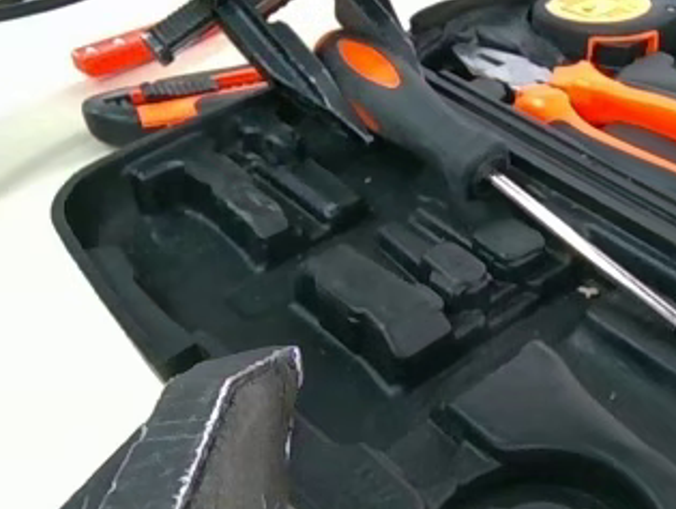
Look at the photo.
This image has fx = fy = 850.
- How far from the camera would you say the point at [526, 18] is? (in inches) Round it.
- 15 in
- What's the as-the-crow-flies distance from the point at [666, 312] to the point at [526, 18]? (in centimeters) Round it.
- 19 cm
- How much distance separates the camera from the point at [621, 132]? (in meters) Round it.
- 0.31 m
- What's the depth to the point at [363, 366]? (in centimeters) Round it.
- 25 cm
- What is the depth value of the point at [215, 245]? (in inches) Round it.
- 12 in
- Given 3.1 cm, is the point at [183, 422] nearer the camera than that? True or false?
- false
